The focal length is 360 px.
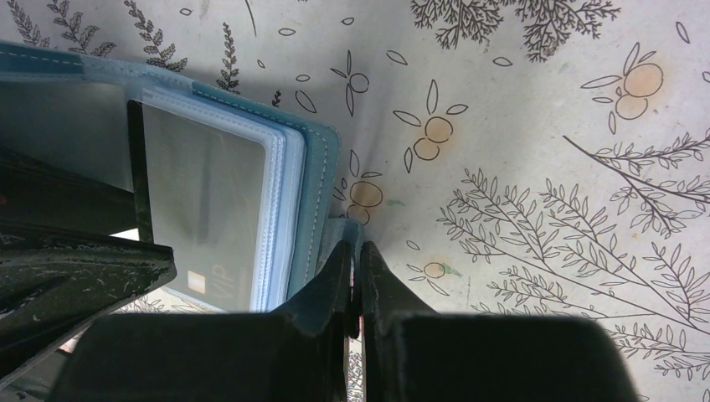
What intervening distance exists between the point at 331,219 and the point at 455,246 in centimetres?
5.1

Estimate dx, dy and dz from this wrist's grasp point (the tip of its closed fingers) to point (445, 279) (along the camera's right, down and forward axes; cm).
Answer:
(3.7, 1.3, 0.1)

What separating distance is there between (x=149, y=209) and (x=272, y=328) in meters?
0.139

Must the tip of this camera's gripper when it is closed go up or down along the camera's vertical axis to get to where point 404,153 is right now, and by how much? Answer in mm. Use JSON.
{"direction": "up", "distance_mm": 37}

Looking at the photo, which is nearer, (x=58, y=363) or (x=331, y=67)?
(x=331, y=67)

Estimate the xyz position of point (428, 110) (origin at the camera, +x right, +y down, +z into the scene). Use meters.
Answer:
(0.024, -0.032, 0.123)

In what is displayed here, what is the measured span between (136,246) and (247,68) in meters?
0.073

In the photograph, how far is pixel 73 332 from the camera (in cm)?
12.0

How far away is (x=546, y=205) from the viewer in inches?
5.06

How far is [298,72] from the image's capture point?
0.414 ft

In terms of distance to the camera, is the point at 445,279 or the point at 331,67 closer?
the point at 331,67

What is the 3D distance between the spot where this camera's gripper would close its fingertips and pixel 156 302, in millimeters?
122

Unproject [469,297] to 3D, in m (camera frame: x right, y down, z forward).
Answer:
(0.047, 0.039, 0.152)

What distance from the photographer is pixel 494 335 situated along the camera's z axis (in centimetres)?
3.2

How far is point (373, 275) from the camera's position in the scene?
103 millimetres

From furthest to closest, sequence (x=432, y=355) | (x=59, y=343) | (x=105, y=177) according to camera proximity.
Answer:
(x=105, y=177), (x=59, y=343), (x=432, y=355)

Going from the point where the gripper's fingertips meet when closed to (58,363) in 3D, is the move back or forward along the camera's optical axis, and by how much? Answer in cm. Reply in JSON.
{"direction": "forward", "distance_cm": 9.0}

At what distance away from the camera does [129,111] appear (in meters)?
0.130

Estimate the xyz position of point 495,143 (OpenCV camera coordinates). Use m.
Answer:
(0.047, -0.021, 0.123)

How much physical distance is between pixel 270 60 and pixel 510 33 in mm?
79

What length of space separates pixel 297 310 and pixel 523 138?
0.092 meters

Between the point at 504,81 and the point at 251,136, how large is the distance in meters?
0.084

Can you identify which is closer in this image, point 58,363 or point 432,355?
point 432,355

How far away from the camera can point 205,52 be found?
12.9 centimetres

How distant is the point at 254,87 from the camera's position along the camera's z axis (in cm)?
13.1

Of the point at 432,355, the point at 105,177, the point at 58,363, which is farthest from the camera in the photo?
the point at 58,363

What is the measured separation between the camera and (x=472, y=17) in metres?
0.108
